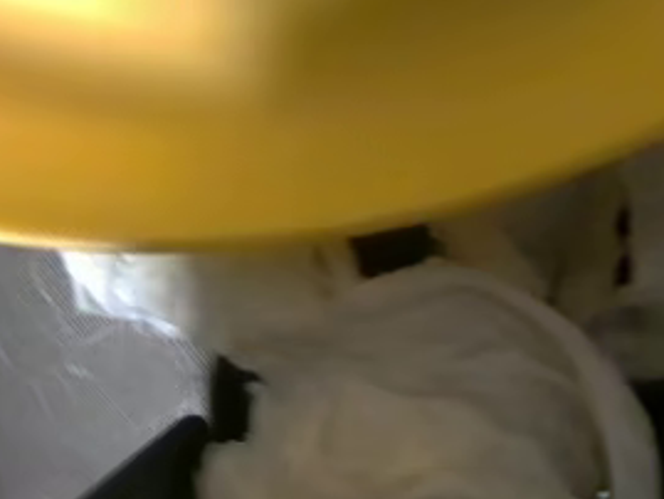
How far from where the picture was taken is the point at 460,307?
0.08m

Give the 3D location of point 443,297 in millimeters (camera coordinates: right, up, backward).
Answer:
(11, -5, -77)

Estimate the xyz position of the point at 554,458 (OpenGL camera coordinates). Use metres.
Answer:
(0.021, -0.019, -0.075)

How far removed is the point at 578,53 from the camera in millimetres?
66

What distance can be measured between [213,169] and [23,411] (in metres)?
0.05

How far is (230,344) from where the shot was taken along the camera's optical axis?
8.4cm

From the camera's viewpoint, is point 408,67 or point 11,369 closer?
point 408,67

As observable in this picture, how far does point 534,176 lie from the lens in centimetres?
6.1

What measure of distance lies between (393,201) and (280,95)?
0.02 meters

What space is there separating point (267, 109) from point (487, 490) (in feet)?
0.14

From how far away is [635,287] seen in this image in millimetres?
80

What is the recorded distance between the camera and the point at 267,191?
0.07 m

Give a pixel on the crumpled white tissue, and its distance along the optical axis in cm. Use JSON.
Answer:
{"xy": [413, 433], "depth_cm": 7.6}

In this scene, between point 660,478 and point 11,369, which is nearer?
point 660,478

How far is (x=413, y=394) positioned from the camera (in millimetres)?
77

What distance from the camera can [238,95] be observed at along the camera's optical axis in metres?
0.08
